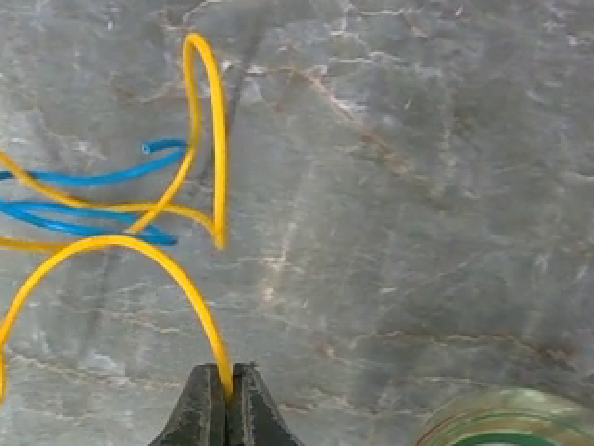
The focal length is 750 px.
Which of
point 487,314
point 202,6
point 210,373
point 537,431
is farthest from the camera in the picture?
point 487,314

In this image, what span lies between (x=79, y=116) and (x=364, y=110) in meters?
0.072

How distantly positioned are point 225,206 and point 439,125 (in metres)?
0.059

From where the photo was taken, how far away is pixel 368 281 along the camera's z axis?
20.4 centimetres

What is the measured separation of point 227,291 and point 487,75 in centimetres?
8.7

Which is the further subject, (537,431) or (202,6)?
(202,6)

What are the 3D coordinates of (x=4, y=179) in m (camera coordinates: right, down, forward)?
(-0.074, -0.011, 0.186)

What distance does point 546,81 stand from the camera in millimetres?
205

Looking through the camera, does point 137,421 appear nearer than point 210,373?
No

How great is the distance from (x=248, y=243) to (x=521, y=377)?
0.284 feet

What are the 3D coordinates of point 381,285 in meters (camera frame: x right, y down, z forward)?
(0.022, 0.017, 0.204)

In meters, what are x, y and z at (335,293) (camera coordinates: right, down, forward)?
(0.010, 0.019, 0.203)

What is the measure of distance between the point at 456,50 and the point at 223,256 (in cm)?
7.9

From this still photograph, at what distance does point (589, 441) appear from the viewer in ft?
0.529

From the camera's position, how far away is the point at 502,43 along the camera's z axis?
202 millimetres

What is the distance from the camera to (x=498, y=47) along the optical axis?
7.95 inches

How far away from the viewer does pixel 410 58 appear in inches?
7.82

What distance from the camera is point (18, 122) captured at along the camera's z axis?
0.185 meters

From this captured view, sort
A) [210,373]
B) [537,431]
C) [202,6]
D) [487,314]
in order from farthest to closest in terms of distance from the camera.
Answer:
[487,314]
[202,6]
[537,431]
[210,373]

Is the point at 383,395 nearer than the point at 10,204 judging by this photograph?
No

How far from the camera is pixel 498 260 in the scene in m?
0.209

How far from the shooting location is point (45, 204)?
189 millimetres

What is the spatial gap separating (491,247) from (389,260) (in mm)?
28
